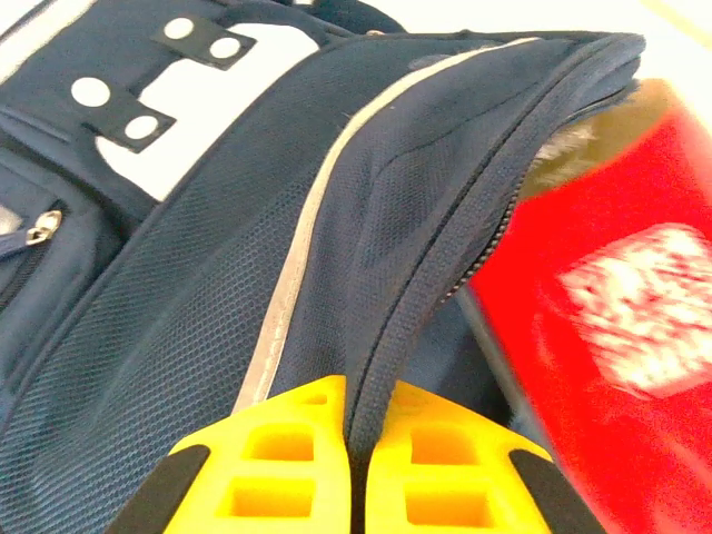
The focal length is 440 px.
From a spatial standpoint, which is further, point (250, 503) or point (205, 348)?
point (205, 348)

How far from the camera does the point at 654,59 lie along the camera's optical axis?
1.217 feet

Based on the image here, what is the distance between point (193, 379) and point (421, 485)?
8.8cm

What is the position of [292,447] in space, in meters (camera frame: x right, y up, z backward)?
(-0.010, -0.030, -0.071)

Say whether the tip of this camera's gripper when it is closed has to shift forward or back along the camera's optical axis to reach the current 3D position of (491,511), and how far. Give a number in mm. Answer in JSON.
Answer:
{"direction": "back", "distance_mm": 41}

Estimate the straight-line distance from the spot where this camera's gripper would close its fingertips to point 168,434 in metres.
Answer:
0.062

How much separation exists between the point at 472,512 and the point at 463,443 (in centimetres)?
1.0

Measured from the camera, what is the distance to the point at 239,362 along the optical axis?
0.413ft

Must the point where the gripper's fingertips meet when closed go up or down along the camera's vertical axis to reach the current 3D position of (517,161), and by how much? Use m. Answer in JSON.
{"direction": "up", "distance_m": 0.048}

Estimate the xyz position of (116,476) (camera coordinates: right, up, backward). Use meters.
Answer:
(-0.067, -0.059, -0.120)

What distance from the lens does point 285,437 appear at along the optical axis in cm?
7.1

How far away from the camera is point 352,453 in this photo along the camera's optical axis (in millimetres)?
66

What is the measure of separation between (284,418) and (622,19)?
466 millimetres

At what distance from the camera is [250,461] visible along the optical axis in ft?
0.206

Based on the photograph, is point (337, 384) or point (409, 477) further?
point (337, 384)

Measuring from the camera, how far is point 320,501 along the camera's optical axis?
0.053 meters

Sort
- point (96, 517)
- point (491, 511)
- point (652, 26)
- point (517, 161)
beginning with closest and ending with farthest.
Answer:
point (491, 511) → point (517, 161) → point (96, 517) → point (652, 26)

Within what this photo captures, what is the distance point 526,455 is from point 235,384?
8.6 centimetres

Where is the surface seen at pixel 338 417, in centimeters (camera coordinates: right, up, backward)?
(-0.3, -2.5, -7.3)

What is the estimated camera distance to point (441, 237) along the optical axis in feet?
0.234

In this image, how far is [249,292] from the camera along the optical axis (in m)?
0.132

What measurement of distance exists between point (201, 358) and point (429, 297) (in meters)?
0.084

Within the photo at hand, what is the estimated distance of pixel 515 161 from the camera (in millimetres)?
75

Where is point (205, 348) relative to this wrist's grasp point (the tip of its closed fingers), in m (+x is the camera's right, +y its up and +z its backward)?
(-0.045, 0.005, -0.033)

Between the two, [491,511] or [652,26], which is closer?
[491,511]

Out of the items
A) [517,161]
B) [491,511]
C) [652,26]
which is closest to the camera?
[491,511]
